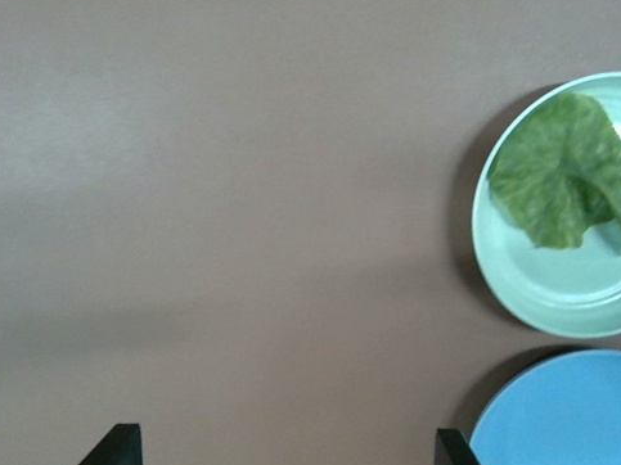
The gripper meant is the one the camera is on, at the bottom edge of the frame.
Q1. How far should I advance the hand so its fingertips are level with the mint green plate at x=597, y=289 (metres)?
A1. 0.234 metres.

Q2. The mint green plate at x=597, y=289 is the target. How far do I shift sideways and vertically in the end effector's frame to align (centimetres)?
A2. Right: 23.1 centimetres, up: 2.1 centimetres.

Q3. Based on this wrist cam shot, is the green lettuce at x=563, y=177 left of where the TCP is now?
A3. Nope.

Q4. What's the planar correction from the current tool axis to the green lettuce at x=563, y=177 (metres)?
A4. Right: 0.192 metres, up: 0.108 metres.

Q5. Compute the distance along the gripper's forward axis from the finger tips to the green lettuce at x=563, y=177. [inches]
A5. 8.5 inches.

